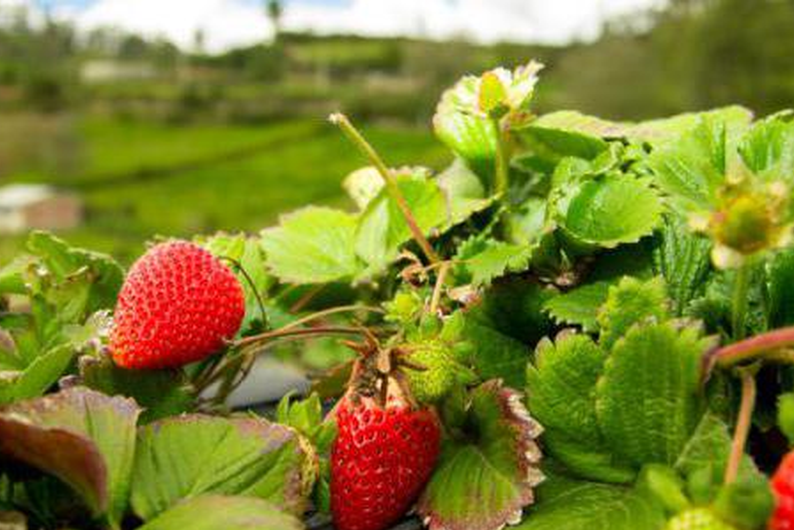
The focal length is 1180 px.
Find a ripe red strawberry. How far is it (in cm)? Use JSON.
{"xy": [380, 451], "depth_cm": 29.3}
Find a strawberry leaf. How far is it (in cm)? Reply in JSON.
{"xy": [220, 463], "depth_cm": 28.0}
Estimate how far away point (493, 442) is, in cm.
30.2
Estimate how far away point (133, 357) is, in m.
0.30
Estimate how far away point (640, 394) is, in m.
0.28
